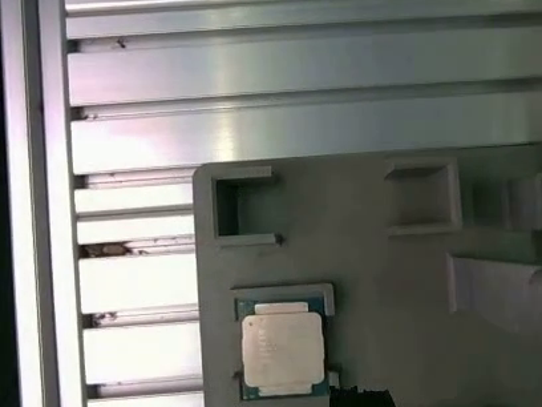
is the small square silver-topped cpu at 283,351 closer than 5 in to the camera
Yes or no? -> No.
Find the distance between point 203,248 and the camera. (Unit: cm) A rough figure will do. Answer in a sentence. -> From the lens, point 203,248 is about 30 cm away.
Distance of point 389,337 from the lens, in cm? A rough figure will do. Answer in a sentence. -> Relative to the camera, point 389,337 sits at a depth of 29 cm.
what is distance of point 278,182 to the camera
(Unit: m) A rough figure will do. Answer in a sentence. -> Point 278,182 appears at a camera distance of 0.30 m.
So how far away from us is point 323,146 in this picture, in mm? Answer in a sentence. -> The range from the camera to point 323,146 is 304 mm.
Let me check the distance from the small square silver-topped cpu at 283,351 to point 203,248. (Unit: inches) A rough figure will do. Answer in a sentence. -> As the crow flies, the small square silver-topped cpu at 283,351 to point 203,248 is 3 in.
